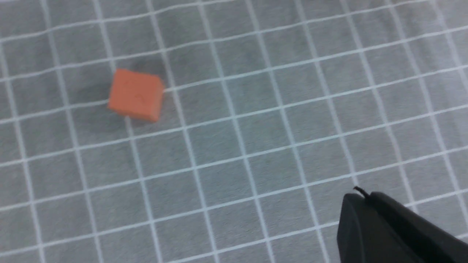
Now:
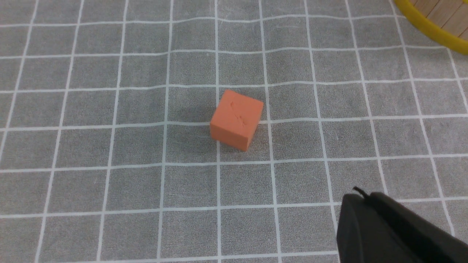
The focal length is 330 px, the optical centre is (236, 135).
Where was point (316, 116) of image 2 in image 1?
[218, 76]
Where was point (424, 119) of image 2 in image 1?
[319, 62]
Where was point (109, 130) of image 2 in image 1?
[13, 123]
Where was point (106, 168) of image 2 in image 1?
[21, 161]
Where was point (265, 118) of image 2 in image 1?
[169, 85]
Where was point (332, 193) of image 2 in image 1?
[244, 146]
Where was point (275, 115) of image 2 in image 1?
[178, 81]
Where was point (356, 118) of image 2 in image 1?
[257, 71]
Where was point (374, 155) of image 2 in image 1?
[277, 104]
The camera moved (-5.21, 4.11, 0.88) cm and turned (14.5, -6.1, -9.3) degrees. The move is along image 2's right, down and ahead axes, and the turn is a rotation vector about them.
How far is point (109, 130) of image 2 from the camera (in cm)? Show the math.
In image 1: (13, 123)
Lens distortion: small
Corrected for the turn = (13, 123) rotated by (-14.5, 6.1, 9.3) degrees = (57, 174)
Parallax in x = 57 - 109 = -52 px
Pixels from centre = 57 - 236 = -179 px
Depth = (focal length * move right - pixels from centre * move ahead) / parallax = (330 * (-5.21) - (-179) * 0.88) / (-52) = (-1719.3 - (-157.52)) / (-52) = -1561.78 / (-52) = 30.0 cm
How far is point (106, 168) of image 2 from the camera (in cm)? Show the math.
In image 1: (21, 161)
Lens distortion: small
Corrected for the turn = (21, 161) rotated by (-14.5, 6.1, 9.3) degrees = (53, 211)
Parallax in x = 53 - 106 = -53 px
Pixels from centre = 53 - 236 = -183 px
Depth = (focal length * move right - pixels from centre * move ahead) / parallax = (330 * (-5.21) - (-183) * 0.88) / (-53) = (-1719.3 - (-161.04)) / (-53) = -1558.26 / (-53) = 29.4 cm
